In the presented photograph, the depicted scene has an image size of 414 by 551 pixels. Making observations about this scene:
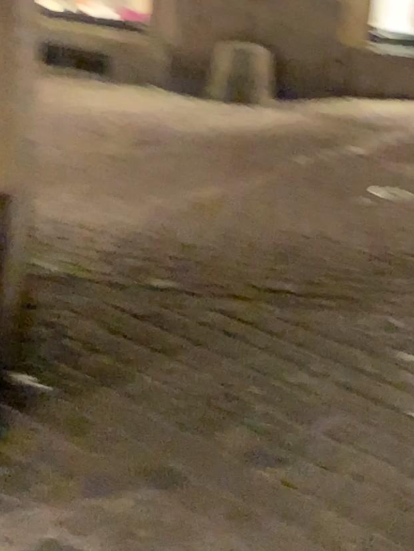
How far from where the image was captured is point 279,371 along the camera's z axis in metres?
2.61

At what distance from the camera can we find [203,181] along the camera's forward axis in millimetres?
4453

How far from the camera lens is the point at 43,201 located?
3989mm

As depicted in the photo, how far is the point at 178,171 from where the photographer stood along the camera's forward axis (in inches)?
182

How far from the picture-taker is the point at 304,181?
4545mm

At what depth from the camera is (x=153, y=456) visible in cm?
224

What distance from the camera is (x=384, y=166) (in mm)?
4910

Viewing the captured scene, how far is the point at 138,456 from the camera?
2.24 m

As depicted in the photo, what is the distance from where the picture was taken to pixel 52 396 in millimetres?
2457
